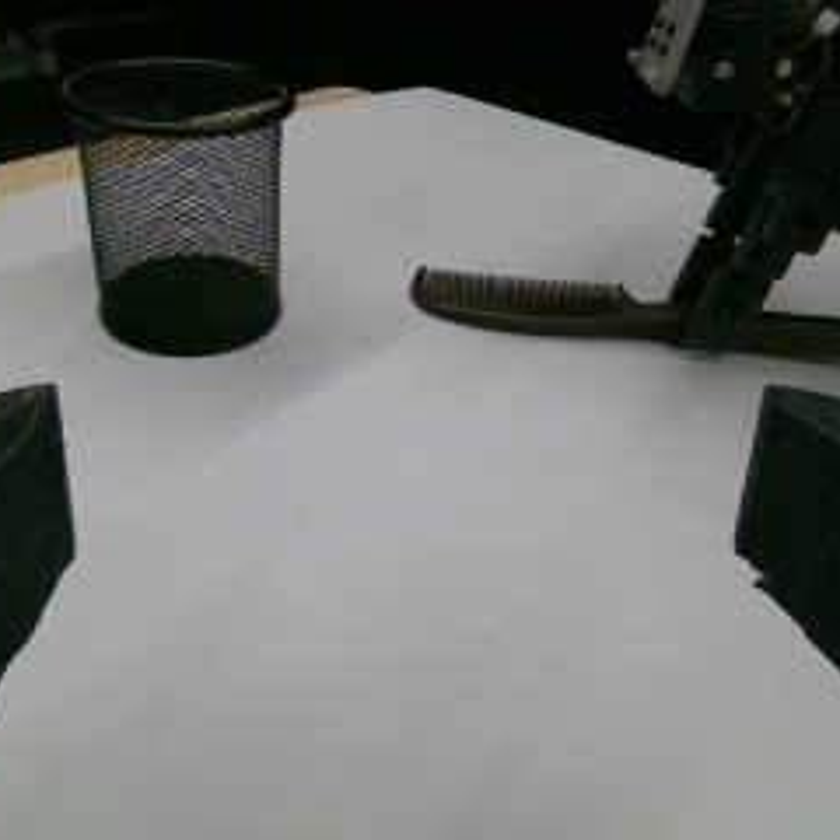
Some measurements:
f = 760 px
object length the cup: 129 mm
distance camera to the comb: 371 mm
sensor-to-cup distance: 291 mm
